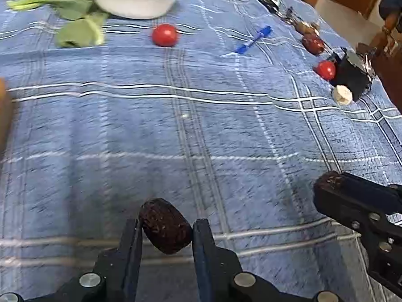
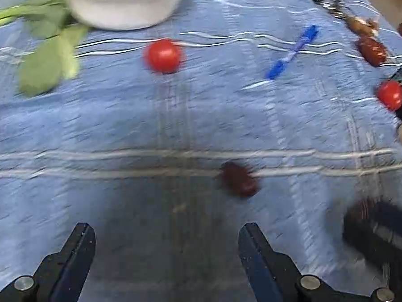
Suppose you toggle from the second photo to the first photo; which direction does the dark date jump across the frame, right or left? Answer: Left
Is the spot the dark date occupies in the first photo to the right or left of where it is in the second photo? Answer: Left
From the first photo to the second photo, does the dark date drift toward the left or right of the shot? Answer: Right
